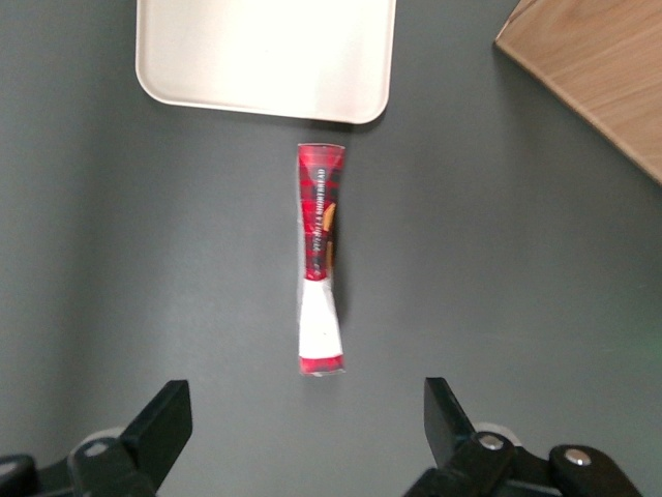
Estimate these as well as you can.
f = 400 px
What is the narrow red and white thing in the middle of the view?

A slim snack packet

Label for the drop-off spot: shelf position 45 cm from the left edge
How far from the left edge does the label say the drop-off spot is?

The label says it is 45 cm from the left edge.

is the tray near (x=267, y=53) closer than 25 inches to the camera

Yes.

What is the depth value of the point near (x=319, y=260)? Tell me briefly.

13.8 inches from the camera.

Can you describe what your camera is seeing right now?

I see a slim packet lying on a grey surface between my two black gripper fingers and a pale tray, with a wooden object in the upper right corner.

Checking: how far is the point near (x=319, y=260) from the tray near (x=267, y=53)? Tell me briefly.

Around 9.4 inches.

